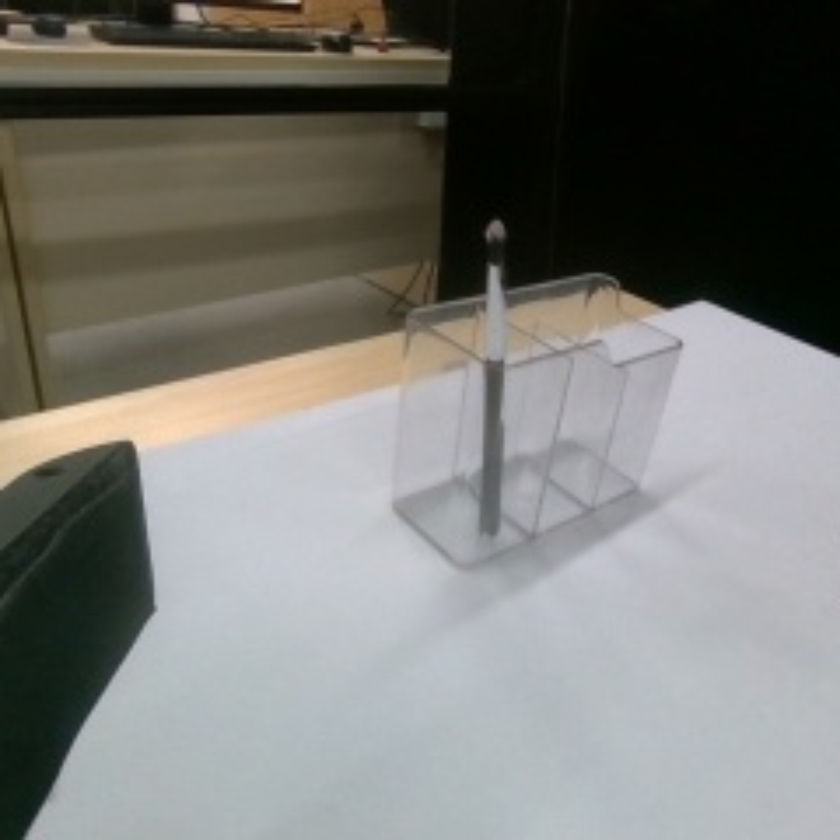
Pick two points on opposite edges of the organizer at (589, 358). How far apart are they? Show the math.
Real size ≈ 13.3 cm
Edges: (396, 446), (667, 391)
Size in the image = sqrt((667 - 396)^2 + (446 - 391)^2) = 277 px
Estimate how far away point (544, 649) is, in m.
0.30
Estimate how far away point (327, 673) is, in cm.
27.7
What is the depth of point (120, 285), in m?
1.48
